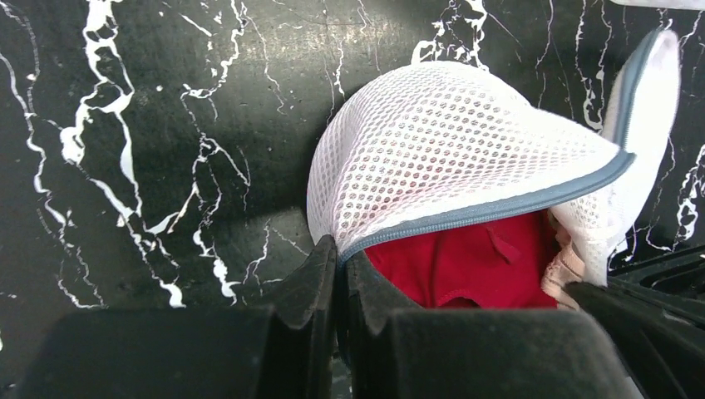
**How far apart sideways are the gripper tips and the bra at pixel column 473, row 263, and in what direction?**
76 millimeters right.

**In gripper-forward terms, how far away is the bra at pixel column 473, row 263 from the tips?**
24 millimeters.

